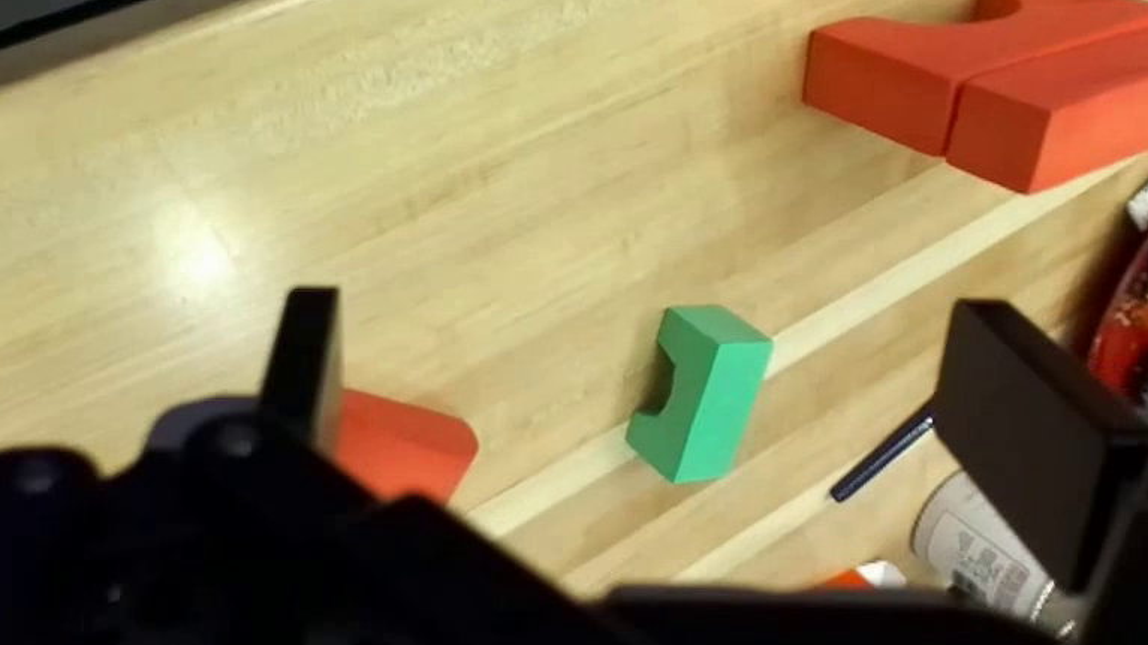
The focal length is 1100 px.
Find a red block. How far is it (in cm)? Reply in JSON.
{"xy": [892, 68], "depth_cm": 45.4}
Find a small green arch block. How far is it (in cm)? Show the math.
Pixel: (686, 439)
Opposite edges: (671, 480), (725, 309)
Size in the image = sqrt((725 - 671)**2 + (480 - 309)**2) = 179 px
True size ~ 8.4 cm
Distance = focal length * true size / size in the image = 1100 * 8.4 / 179 = 51.6 cm
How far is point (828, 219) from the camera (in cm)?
55.1
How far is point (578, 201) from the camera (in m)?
0.46
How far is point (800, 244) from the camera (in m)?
0.55
